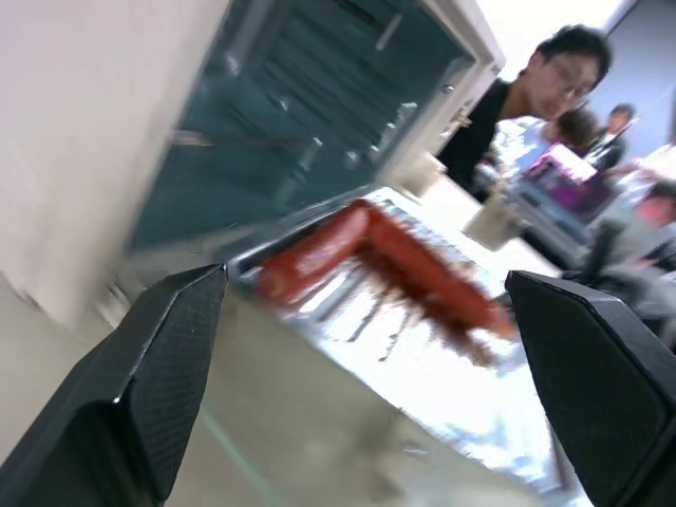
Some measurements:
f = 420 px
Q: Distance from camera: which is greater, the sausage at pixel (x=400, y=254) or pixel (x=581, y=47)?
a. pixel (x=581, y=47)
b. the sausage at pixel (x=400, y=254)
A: a
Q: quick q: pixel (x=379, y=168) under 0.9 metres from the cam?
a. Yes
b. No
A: a
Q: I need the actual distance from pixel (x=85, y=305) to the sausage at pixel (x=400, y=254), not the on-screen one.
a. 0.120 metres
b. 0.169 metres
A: b
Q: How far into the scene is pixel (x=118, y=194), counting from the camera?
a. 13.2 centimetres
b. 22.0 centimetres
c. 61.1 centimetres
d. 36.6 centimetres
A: a
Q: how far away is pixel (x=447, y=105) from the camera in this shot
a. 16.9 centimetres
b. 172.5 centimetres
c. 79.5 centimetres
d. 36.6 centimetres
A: d
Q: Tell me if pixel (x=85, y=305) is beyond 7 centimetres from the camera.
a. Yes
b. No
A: a
